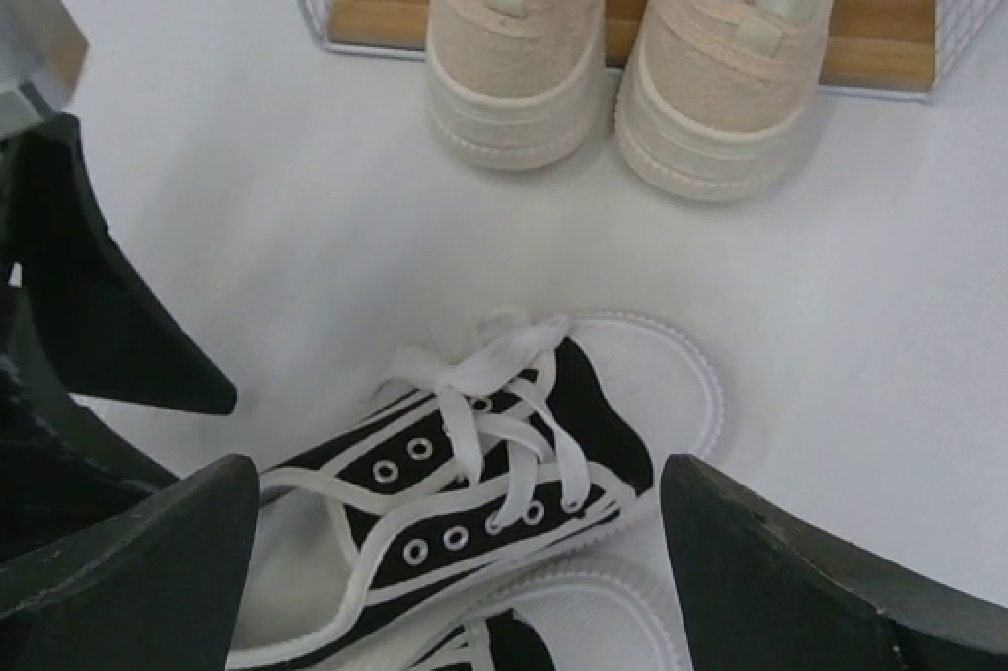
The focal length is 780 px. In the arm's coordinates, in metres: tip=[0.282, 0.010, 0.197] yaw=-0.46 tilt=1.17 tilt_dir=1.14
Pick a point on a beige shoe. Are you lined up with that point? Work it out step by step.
Beige shoe: at (720, 81)
Where the gripper would land, going straight down: (485, 532)
Offset right in the image ≈ 0.089 m
Offset up in the image ≈ 0.162 m
Image right, in the arm's axes = (cos(yaw), sin(yaw)) = (cos(-0.46), sin(-0.46)) = (0.896, -0.444)
Image up, in the arm's axes = (-sin(yaw), cos(yaw)) = (0.444, 0.896)
Move = offset right * image right + offset up * image up = 0.089 * (0.896, -0.444) + 0.162 * (0.444, 0.896) = (0.152, 0.106) m
Target = tip + move = (0.282, 0.010) + (0.152, 0.106) = (0.434, 0.116) m
Distance to move = sqrt(0.152^2 + 0.106^2) = 0.185 m
Lined up (within 0.02 m)? 0.185 >= 0.02, so no
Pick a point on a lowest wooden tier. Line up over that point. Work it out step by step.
Lowest wooden tier: at (886, 2)
Where the gripper would land, going straight down: (485, 532)
Offset right in the image ≈ 0.188 m
Offset up in the image ≈ 0.248 m
Image right, in the arm's axes = (cos(yaw), sin(yaw)) = (cos(-0.46), sin(-0.46)) = (0.896, -0.444)
Image up, in the arm's axes = (-sin(yaw), cos(yaw)) = (0.444, 0.896)
Move = offset right * image right + offset up * image up = 0.188 * (0.896, -0.444) + 0.248 * (0.444, 0.896) = (0.279, 0.139) m
Target = tip + move = (0.282, 0.010) + (0.279, 0.139) = (0.561, 0.149) m
Distance to move = sqrt(0.279^2 + 0.139^2) = 0.312 m
Already lined up (within 0.02 m)? 0.312 >= 0.02, so no
